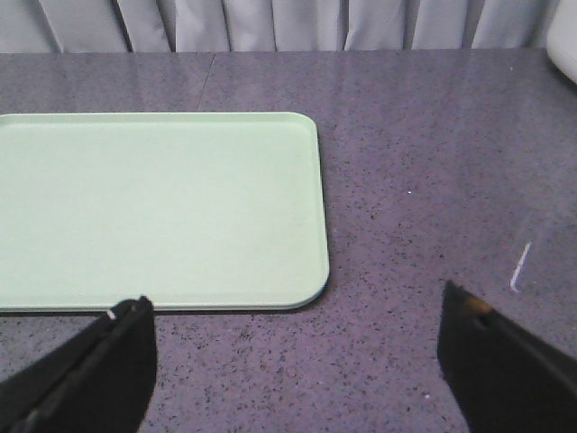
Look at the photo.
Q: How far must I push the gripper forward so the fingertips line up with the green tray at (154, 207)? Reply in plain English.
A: Something like 27.5 centimetres.
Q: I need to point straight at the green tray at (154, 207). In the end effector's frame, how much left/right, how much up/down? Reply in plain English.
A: Go 12.3 centimetres to the left and 7.1 centimetres down.
